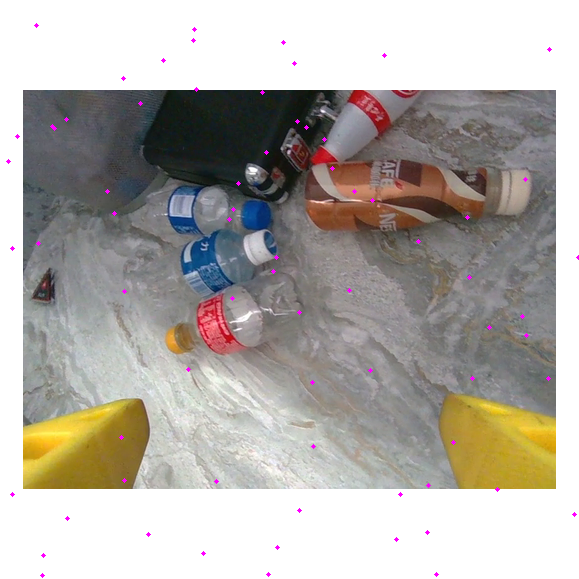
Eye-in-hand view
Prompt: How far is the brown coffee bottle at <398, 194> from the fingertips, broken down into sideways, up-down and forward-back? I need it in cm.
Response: 8.1 cm to the right, 3.3 cm up and 18.2 cm forward in the hand's frame.

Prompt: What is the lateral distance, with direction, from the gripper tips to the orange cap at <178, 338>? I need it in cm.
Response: 11.4 cm to the left or so.

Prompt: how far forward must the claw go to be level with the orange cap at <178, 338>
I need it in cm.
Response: Roughly 20.8 cm ahead of the tips.

